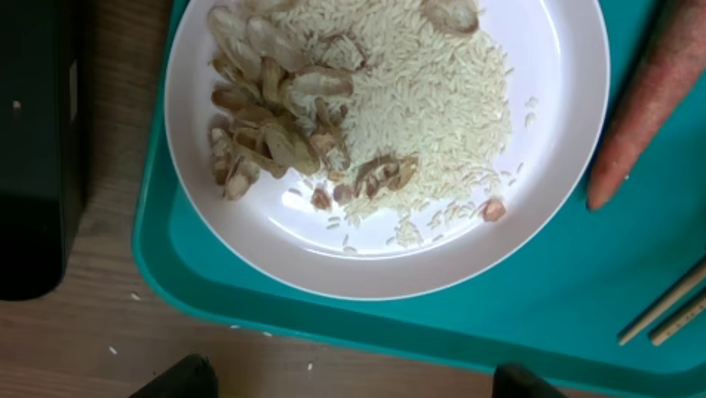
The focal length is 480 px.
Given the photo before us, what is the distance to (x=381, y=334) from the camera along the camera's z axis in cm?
29.6

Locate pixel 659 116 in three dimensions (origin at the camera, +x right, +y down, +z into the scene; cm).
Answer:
(13.6, -3.6, 21.2)

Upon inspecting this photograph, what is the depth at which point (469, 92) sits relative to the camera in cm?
21.1

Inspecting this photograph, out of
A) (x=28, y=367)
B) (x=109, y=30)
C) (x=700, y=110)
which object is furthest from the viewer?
(x=28, y=367)

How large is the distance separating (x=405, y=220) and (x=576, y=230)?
0.101 meters

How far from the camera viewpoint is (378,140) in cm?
21.0

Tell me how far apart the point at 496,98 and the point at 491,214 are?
0.062 metres

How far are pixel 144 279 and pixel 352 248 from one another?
4.50 inches

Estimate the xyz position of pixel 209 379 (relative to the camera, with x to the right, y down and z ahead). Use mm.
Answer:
(-28, 35, 93)

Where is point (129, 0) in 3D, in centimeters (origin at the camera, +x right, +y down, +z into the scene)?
(-8.7, -7.7, 19.0)

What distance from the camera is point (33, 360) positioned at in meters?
0.284

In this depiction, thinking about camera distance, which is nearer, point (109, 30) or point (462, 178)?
point (109, 30)

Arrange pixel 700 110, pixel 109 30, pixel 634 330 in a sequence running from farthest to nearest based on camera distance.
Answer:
pixel 634 330, pixel 700 110, pixel 109 30

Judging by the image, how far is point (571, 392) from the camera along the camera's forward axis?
35.2cm

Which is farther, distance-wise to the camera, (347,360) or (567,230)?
(347,360)

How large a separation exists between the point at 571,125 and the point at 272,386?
9.47 inches

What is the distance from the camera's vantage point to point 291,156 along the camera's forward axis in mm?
203

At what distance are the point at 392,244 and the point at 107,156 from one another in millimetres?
145

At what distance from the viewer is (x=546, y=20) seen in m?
0.201

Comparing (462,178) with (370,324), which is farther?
(370,324)

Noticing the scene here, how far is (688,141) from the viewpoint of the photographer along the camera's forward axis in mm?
245

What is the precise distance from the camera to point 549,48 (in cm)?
20.7

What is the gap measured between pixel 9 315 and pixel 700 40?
0.362 m
